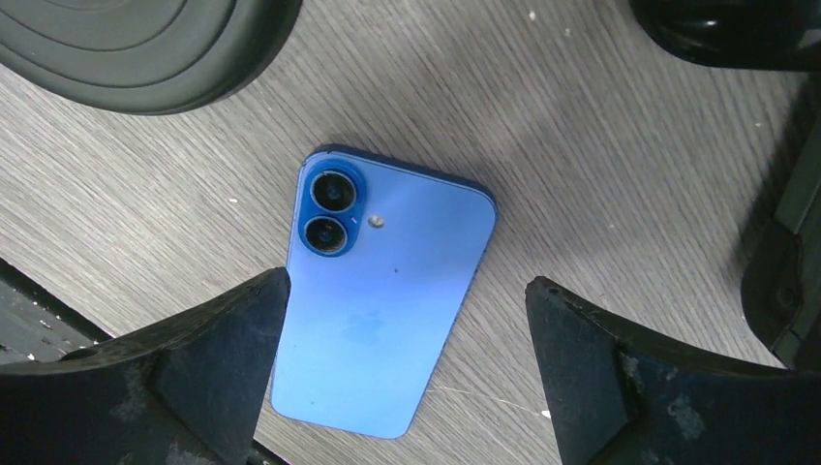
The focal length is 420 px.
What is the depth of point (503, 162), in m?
0.14
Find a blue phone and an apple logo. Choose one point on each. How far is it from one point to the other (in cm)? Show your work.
Blue phone: at (394, 220), depth ≈ 15.1 cm
Apple logo: at (366, 324), depth ≈ 17.8 cm
Gap in the image plane ≈ 4.5 cm
Depth gap = 17.8 − 15.1 = 2.7 cm
Distance = √(gap in the image plane² + depth gap²) = √(4.5² + 2.7²) = 5.2 cm
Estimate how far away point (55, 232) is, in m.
0.17
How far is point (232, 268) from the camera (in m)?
0.17
